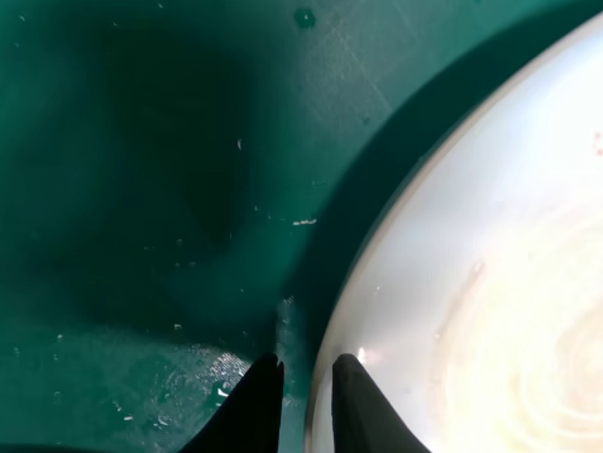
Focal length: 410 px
Please report the distance between the lens and the turquoise tray at (x=91, y=189). [cm]
about 8.3 centimeters

Compute the depth of the light blue plate at (x=535, y=252) in camera coordinates. [cm]
about 9.8 centimeters

How much distance separates the camera from the spot at pixel (x=101, y=329)? [cm]
about 9.3 centimeters

How far is the spot at pixel (x=42, y=128) to the turquoise tray at (x=91, y=189)? [cm]
about 1.4 centimeters

Depth to the spot at pixel (x=77, y=237), please. [cm]
about 8.5 centimeters

